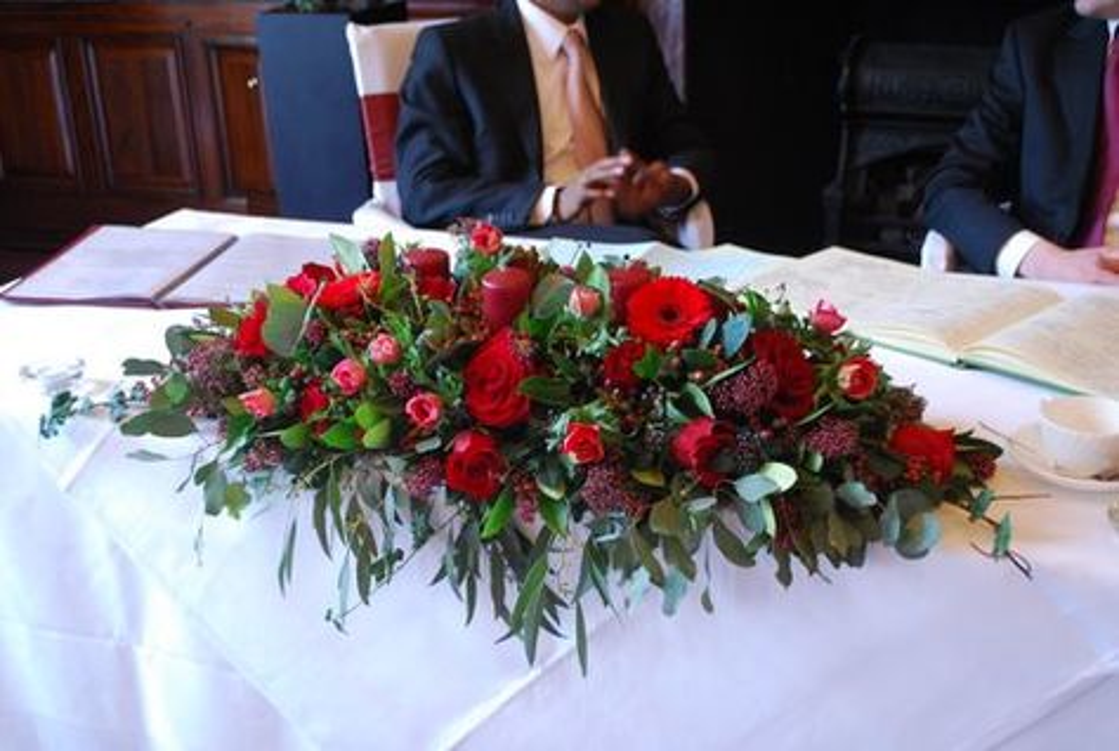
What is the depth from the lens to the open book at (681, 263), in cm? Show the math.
Edge pixels: (545, 241), (769, 271)
Actual size across the line of sight ≈ 28.9 cm
Apparent size = √((769 - 545)² + (271 - 241)²) = 226 px
Focal length ≈ 1250 px
Distance from the camera = focal length · actual size / apparent size = 1250 · 28.9 / 226 = 159.8 cm
